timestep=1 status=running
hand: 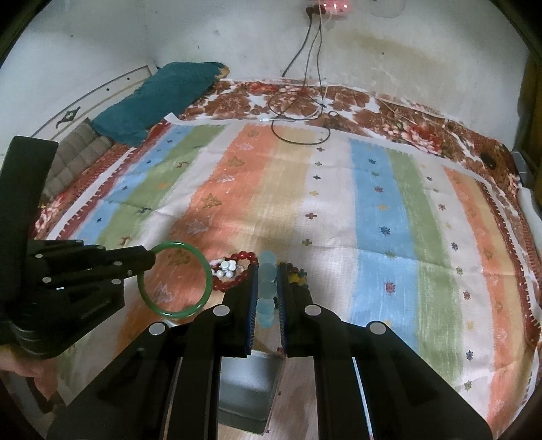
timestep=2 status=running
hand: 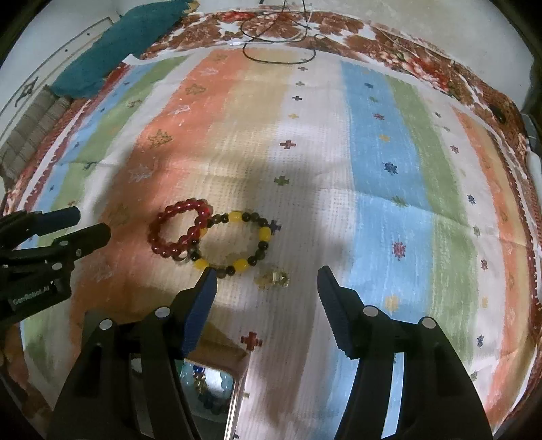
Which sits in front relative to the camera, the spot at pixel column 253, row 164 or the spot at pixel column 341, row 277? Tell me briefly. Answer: Looks like the spot at pixel column 341, row 277.
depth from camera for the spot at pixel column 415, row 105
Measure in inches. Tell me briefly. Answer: 12.4 in or so.
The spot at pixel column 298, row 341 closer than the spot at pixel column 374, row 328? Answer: nope
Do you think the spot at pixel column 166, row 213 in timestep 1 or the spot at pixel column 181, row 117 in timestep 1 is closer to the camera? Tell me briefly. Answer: The spot at pixel column 166, row 213 in timestep 1, I think.
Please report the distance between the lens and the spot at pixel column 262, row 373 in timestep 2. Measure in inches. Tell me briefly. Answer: The spot at pixel column 262, row 373 in timestep 2 sits about 6.1 in away.
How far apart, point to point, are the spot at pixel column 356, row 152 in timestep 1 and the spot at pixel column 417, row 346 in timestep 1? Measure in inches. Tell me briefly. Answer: Estimated: 18.7 in.
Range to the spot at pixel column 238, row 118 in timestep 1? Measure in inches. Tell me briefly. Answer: Somewhere near 25.3 in.
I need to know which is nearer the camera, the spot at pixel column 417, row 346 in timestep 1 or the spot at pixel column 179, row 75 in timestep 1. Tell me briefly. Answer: The spot at pixel column 417, row 346 in timestep 1 is the nearer one.
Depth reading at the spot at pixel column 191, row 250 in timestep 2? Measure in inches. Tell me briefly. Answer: I'd estimate 7.9 in.
